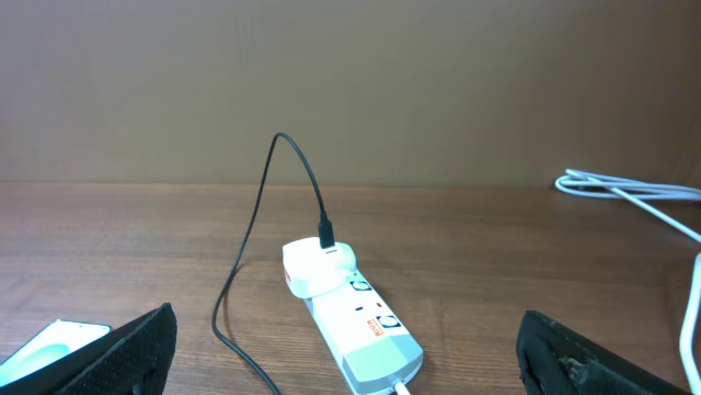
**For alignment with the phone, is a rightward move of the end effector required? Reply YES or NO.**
NO

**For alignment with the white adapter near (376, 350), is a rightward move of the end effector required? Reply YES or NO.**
YES

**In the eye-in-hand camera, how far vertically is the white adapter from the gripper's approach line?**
You need 160 mm down.

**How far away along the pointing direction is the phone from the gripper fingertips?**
About 170 mm, forward only.

